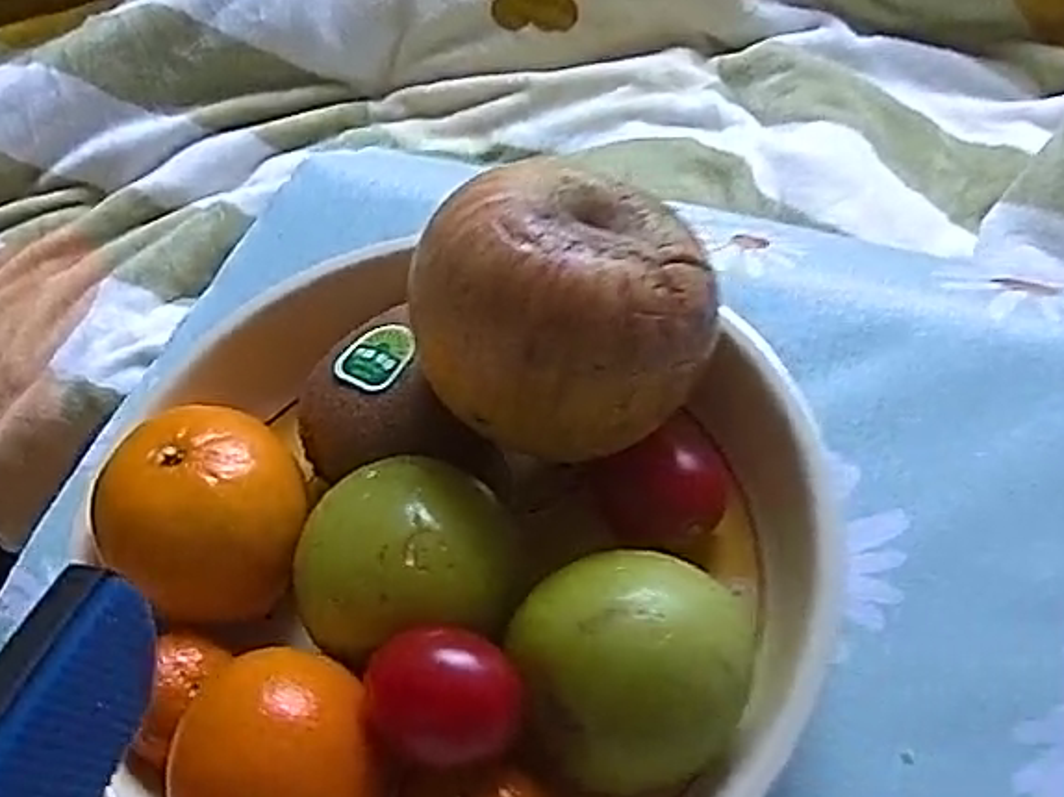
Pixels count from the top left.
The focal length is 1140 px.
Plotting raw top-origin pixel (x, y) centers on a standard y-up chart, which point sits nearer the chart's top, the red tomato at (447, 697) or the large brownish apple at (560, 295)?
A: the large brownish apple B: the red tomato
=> B
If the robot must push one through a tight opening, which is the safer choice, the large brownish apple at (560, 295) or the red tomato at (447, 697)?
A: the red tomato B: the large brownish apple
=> A
